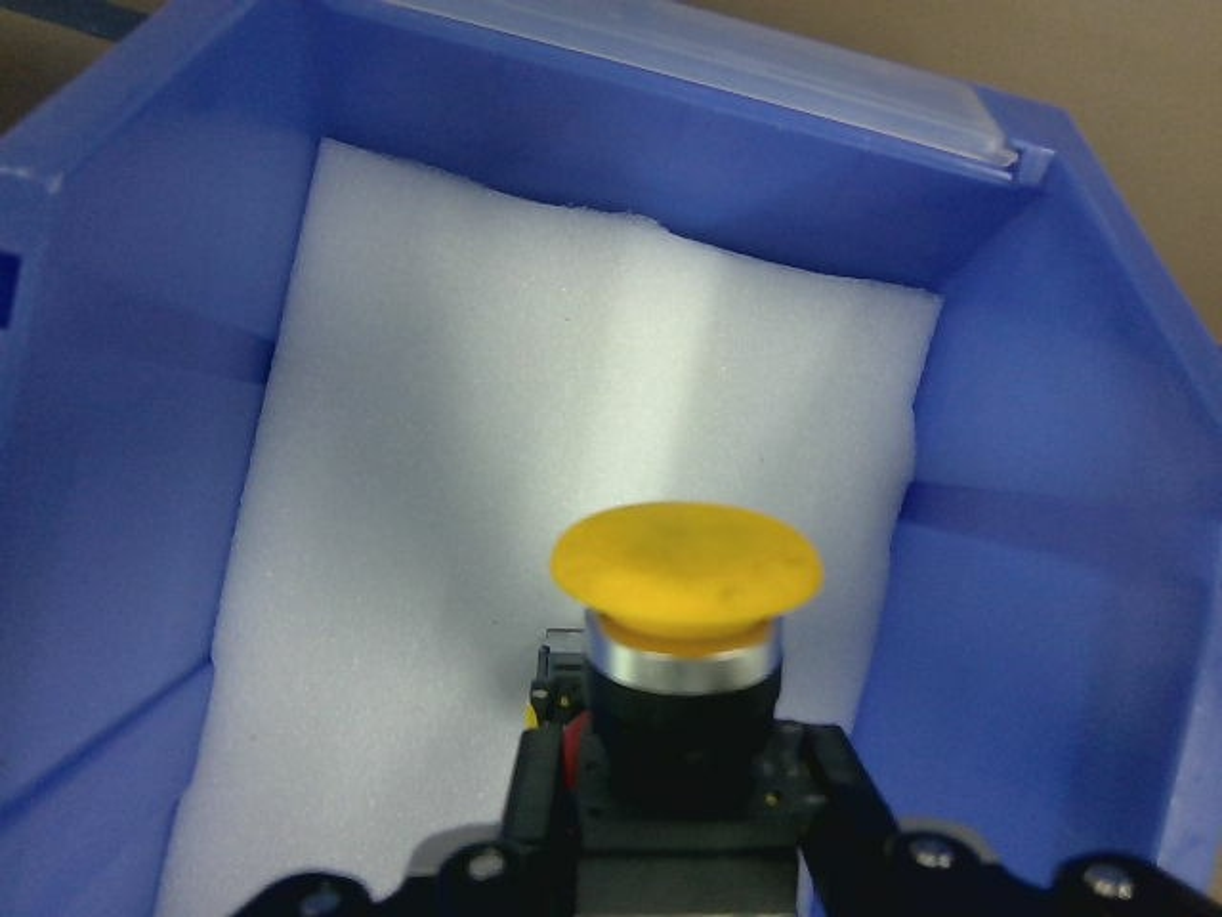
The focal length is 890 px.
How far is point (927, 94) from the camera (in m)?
0.214
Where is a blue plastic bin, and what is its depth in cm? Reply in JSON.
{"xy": [1041, 705], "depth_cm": 17.8}
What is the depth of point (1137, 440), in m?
0.166
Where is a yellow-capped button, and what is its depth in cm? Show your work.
Pixel: (676, 572)
Opposite edges: (552, 572), (821, 572)
Apparent size = 821 − 552 = 269 px
Actual size ≈ 4.4 cm
Distance = focal length × actual size ÷ apparent size = 890 × 4.4 ÷ 269 = 14.6 cm
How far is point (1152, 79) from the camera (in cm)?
28.0
